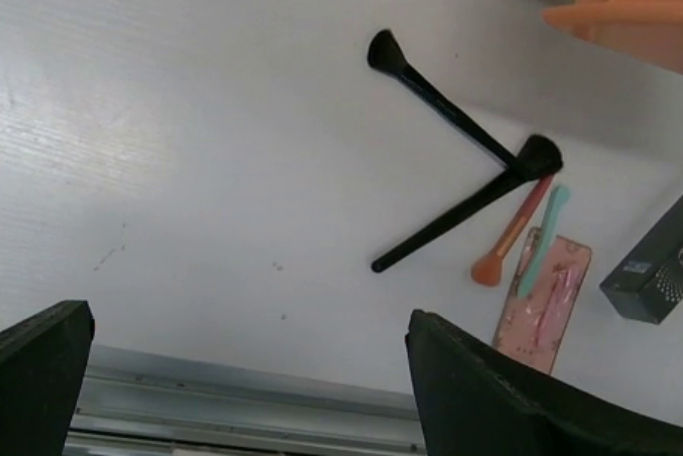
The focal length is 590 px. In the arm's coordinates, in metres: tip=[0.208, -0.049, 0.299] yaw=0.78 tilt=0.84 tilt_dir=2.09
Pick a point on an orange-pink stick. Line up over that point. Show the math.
Orange-pink stick: at (510, 235)
Where the gripper would land: (153, 245)
Offset right in the picture ≈ 0.297 m
Offset up in the picture ≈ 0.006 m
Picture right, in the arm's axes = (cos(yaw), sin(yaw)) = (cos(0.78), sin(0.78)) = (0.711, 0.703)
Picture up, in the arm's axes = (-sin(yaw), cos(yaw)) = (-0.703, 0.711)
Move = offset right × picture right + offset up × picture up = 0.297 × (0.711, 0.703) + 0.006 × (-0.703, 0.711) = (0.207, 0.213) m
New position = tip + move = (0.208, -0.049) + (0.207, 0.213) = (0.415, 0.164) m
Distance to move = √(0.207² + 0.213²) = 0.297 m
Lined up already (within 0.02 m)? 0.297 ≥ 0.02, so no
